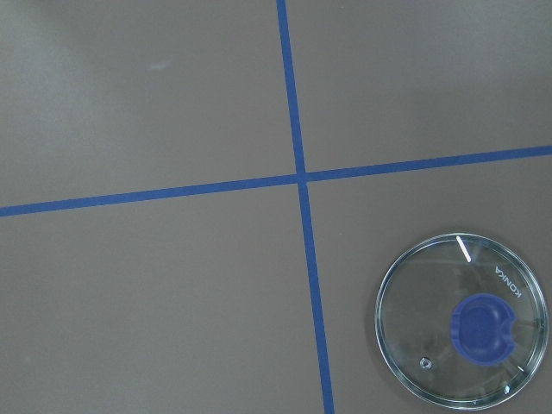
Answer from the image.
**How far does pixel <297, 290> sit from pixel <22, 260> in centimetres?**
30cm

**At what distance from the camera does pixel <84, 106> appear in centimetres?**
45cm

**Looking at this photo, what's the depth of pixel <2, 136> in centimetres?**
45cm

